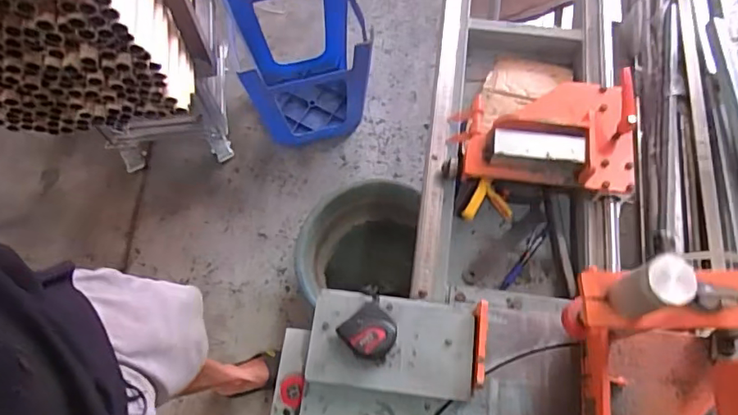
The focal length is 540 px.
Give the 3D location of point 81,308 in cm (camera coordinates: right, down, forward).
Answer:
(-31.8, 11.2, 59.2)

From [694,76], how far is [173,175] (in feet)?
5.014

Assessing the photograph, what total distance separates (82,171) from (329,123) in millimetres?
774

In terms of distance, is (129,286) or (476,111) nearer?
(129,286)

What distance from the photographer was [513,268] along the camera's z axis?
834 mm

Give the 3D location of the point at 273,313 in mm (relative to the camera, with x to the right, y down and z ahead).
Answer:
(-249, 277, 1397)

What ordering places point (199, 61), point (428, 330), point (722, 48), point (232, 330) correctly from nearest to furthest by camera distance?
point (428, 330) < point (199, 61) < point (232, 330) < point (722, 48)

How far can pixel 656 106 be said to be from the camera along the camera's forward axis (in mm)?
1521

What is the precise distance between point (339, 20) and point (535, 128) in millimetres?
902

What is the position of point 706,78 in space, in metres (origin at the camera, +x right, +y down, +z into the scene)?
(0.965, -0.369, 1.532)

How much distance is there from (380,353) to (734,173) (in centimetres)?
125.6

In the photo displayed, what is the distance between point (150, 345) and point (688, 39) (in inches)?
64.99

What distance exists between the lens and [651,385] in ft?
2.162

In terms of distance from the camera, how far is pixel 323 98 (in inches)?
62.70

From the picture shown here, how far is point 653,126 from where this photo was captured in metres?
1.506

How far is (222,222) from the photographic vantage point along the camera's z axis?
150.3 cm

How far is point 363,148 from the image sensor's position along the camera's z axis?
1.576 meters

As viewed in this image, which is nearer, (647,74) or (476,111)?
(476,111)

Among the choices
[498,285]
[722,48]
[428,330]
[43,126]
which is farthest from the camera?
[722,48]

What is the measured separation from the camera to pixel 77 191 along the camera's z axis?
1.648m

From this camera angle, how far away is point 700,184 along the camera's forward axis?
1.438 meters

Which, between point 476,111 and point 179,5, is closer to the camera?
point 476,111

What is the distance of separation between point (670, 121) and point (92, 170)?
170.7cm
